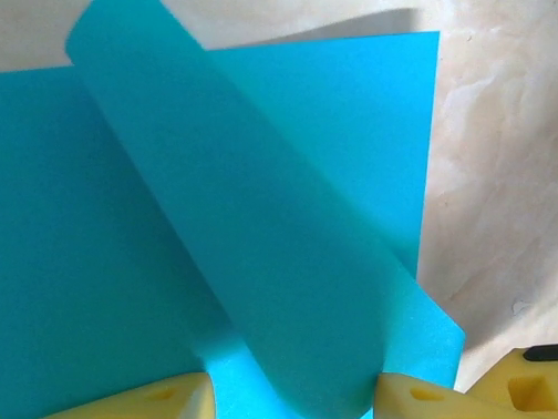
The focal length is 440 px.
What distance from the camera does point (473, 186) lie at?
0.130 metres

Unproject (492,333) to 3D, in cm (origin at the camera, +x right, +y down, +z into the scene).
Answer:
(8.5, 4.9, 16.8)

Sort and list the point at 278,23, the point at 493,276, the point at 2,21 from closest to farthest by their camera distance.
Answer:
the point at 2,21
the point at 278,23
the point at 493,276

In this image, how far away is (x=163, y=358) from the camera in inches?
3.19

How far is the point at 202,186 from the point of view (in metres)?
0.071

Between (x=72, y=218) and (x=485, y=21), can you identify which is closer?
(x=72, y=218)

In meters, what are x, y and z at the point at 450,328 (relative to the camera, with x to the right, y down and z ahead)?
(0.040, 0.028, 0.099)

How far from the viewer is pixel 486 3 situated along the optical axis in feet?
0.361

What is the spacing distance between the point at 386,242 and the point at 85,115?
2.97 inches

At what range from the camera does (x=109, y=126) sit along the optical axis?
66 millimetres

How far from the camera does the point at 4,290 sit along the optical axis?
0.064 m

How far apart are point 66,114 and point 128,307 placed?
1.30 inches

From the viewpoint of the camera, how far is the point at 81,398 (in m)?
0.075

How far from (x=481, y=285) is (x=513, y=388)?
0.040 m

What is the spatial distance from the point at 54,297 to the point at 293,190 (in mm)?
43

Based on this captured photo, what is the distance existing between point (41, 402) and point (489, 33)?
0.130 meters

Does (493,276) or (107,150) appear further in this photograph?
(493,276)

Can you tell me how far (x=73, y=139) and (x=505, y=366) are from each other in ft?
0.409

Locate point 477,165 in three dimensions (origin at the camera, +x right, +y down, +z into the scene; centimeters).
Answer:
(5.9, -1.3, 12.8)

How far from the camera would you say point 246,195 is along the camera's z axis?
0.074 meters

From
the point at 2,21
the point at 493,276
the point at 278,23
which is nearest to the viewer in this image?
the point at 2,21

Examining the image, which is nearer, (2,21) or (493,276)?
(2,21)

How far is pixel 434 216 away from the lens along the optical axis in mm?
122
